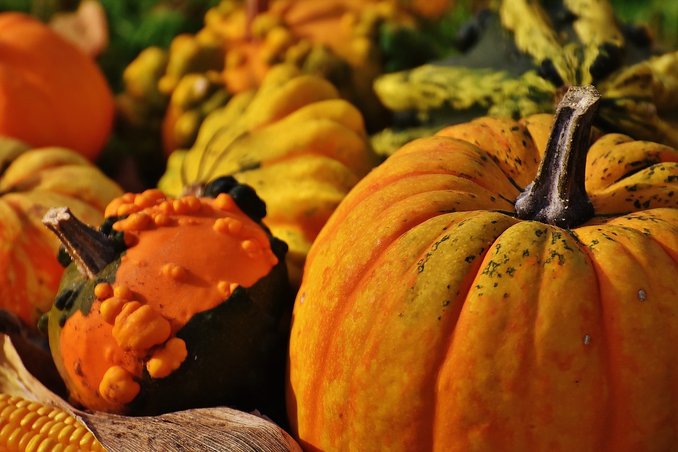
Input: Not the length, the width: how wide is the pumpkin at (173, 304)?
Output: 9.0 centimetres
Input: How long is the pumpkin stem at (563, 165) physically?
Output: 4.8 centimetres
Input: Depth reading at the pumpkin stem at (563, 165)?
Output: 32.5 centimetres
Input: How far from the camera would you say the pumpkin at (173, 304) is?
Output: 34.6 centimetres
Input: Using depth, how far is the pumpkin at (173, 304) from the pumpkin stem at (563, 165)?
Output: 14.4 centimetres
